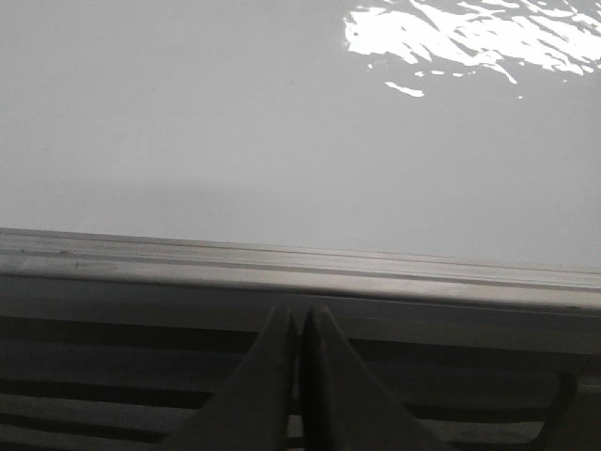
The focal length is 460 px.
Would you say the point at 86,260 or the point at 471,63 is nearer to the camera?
the point at 86,260

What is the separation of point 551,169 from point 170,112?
6.99 inches

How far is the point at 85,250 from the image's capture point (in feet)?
0.673

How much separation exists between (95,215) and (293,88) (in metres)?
0.107

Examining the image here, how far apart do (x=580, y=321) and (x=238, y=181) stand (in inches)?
6.45

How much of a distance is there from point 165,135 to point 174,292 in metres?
0.072

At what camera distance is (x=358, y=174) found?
0.213m

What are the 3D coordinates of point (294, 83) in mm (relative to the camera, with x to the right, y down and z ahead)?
(-3, -58, 216)

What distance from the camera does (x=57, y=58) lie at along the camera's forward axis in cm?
21.5

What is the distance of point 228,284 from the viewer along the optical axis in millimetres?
196

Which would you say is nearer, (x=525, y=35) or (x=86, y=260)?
(x=86, y=260)

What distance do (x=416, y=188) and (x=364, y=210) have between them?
26 millimetres

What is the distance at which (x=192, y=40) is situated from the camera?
0.217 meters

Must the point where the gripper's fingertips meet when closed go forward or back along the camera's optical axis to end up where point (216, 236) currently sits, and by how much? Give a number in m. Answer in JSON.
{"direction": "forward", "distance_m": 0.093}

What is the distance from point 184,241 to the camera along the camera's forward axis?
20.9cm

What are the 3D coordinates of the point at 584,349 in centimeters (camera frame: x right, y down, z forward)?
(12.5, 6.3, 20.6)

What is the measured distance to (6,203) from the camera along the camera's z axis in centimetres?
20.8

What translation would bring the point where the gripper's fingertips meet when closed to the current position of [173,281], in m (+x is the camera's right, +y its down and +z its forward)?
(-0.053, -0.002, 0.078)

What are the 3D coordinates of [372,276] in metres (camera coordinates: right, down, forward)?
(0.032, 0.031, 0.208)

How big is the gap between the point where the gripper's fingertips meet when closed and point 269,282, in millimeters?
83

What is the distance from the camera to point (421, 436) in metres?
0.065

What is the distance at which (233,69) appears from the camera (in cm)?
21.6

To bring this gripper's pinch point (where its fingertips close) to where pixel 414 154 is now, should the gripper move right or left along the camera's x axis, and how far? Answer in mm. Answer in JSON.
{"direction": "right", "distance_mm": 53}

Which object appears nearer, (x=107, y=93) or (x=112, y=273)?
(x=112, y=273)

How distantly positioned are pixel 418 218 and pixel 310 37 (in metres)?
0.098
